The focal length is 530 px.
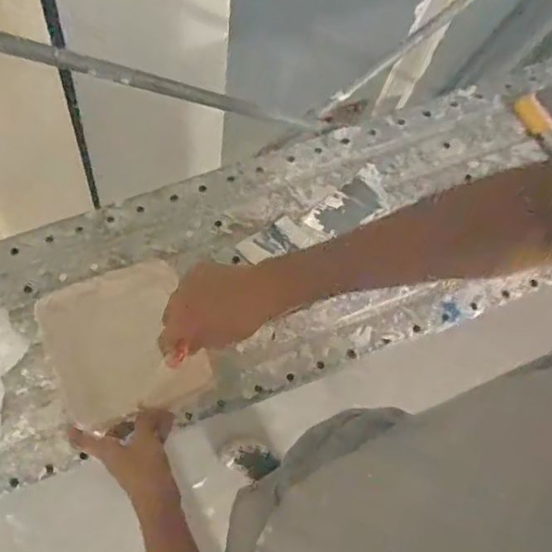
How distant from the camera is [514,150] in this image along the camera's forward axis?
0.996 m

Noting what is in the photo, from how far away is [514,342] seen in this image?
1423 millimetres

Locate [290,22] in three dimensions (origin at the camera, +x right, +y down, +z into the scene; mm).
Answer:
(10, -570, 1448)

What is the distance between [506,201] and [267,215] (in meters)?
0.450

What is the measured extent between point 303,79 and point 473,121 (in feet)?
2.127

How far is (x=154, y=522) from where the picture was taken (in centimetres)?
49.5

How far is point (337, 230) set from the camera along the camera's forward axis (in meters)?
0.885

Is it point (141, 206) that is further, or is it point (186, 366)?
point (141, 206)

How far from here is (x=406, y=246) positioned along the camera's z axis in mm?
528

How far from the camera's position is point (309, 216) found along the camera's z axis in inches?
35.38

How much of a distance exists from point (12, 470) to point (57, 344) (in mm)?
181

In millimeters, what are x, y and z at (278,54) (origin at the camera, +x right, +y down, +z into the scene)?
(-18, -521, 1491)

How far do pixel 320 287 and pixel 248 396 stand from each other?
0.260m

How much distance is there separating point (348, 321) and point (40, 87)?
63.1 cm

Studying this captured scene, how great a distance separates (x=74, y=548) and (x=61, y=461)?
0.864 m

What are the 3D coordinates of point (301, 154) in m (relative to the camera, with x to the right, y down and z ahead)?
(0.028, -0.182, 0.947)

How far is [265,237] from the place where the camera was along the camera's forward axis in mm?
865

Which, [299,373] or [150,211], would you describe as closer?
[299,373]

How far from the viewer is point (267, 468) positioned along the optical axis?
4.674ft

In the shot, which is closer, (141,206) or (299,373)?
(299,373)

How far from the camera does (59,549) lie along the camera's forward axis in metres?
1.278
